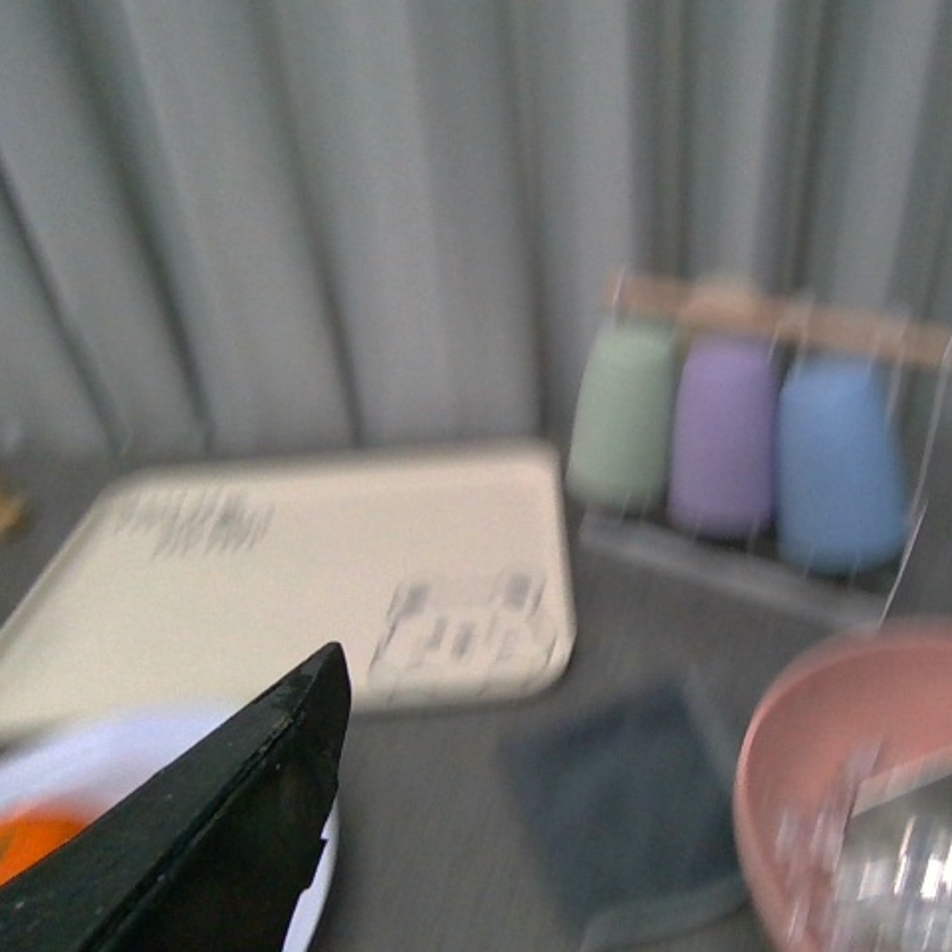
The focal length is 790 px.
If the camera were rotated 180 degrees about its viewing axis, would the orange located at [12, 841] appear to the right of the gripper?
yes

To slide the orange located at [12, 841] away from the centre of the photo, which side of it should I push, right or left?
right

